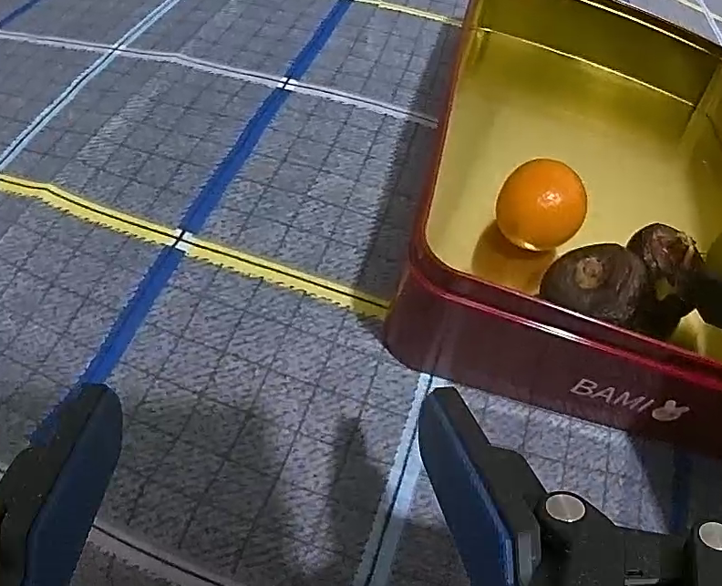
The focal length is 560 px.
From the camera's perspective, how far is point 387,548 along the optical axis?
150mm

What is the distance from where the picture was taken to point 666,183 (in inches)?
10.28

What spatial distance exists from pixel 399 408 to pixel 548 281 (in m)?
0.069

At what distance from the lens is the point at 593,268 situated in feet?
0.616

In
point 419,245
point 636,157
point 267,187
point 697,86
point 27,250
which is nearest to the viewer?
point 419,245

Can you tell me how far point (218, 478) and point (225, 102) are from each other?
0.177 m

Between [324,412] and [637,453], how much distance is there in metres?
0.113

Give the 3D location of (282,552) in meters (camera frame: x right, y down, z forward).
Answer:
(-0.019, 0.073, 0.144)

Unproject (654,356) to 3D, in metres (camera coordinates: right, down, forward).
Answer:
(0.085, 0.019, 0.145)

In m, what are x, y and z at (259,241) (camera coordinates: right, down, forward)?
(-0.038, -0.019, 0.208)

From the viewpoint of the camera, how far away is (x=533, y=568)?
0.233 ft

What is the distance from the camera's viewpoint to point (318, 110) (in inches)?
10.03

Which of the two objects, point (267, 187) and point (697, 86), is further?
point (697, 86)

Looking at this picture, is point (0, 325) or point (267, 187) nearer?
point (0, 325)

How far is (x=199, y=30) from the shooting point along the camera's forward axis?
0.286 metres

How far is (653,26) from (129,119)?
30.3 centimetres

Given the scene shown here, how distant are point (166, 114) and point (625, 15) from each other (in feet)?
0.887

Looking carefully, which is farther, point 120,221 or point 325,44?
point 325,44

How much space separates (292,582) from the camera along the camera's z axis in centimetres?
13.9

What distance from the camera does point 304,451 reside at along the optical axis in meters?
0.165

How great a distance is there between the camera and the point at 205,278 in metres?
0.195

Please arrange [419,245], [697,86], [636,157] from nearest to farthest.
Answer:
[419,245]
[636,157]
[697,86]

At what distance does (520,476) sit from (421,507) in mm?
80
